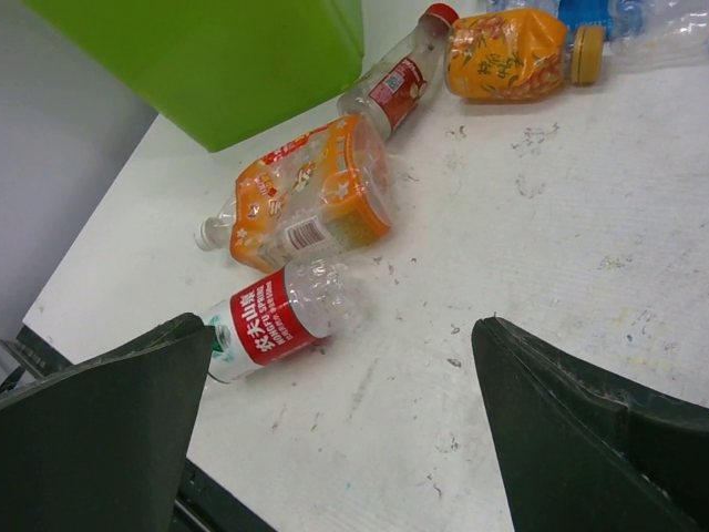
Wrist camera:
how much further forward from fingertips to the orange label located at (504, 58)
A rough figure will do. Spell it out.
twenty-eight centimetres

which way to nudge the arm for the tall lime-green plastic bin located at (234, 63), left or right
left

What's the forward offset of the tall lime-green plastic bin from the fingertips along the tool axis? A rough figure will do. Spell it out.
thirty-nine centimetres

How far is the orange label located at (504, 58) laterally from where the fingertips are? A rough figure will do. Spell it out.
right by twelve centimetres

